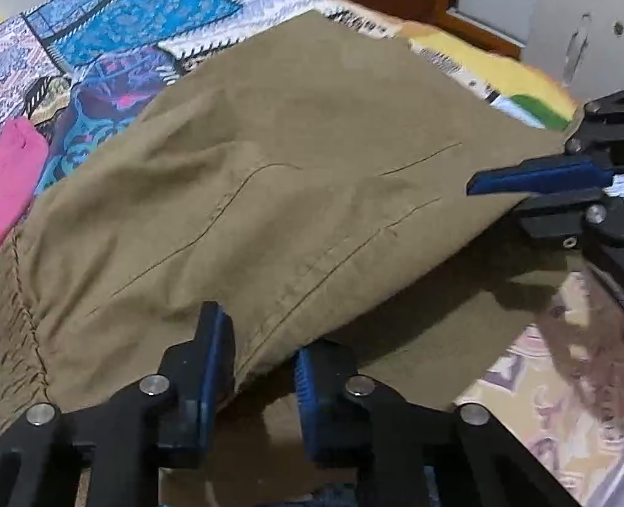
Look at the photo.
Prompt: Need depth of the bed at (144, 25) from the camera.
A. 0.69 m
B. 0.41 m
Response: B

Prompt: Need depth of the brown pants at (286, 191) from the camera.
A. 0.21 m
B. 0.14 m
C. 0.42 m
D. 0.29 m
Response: B

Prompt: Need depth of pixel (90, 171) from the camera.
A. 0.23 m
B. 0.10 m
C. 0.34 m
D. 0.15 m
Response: D

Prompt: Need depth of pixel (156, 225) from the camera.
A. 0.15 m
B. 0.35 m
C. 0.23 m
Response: A

